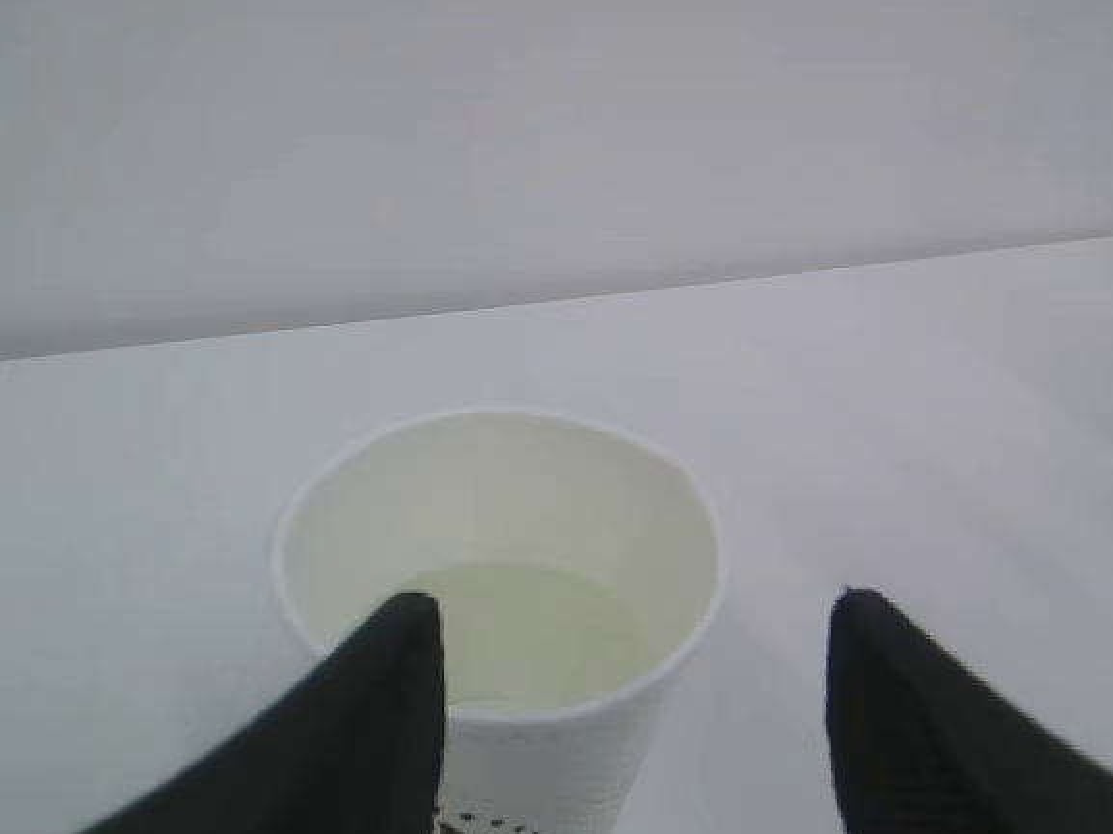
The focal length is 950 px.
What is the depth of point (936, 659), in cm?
9.4
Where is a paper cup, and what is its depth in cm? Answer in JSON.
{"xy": [515, 506], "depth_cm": 22.7}
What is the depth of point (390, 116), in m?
0.436
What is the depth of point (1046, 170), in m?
0.669
